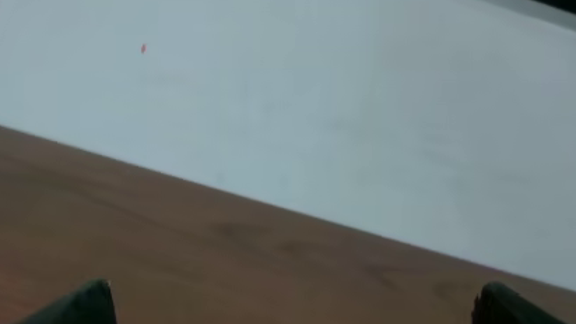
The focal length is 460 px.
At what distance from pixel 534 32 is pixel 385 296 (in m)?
0.383

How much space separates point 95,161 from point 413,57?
1.459 feet

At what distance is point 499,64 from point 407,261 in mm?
291

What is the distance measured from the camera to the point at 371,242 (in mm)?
649

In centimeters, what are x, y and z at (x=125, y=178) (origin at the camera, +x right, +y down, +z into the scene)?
(-21.4, 2.1, 60.1)

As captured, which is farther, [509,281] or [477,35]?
[509,281]

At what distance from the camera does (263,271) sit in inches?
20.20

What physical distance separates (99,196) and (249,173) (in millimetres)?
195

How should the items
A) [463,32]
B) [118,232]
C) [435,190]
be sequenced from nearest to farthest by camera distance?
1. [118,232]
2. [463,32]
3. [435,190]

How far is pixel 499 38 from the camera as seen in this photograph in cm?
57.0

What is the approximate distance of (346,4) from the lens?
1.826 ft

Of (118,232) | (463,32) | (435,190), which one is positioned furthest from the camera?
(435,190)

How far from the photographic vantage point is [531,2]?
0.558 meters

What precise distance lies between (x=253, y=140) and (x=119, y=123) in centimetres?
18.2

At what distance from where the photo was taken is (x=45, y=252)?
0.436 metres

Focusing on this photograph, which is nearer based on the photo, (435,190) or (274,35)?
(274,35)

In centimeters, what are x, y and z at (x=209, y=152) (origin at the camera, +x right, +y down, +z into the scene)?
(-10.8, -1.3, 62.7)

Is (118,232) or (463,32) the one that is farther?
(463,32)

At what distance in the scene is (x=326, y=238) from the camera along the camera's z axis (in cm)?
62.2

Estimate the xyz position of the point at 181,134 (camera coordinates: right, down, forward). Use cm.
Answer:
(-14.5, -3.7, 61.8)

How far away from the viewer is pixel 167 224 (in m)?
0.538

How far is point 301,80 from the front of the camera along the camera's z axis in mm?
590

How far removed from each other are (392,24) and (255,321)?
386 millimetres
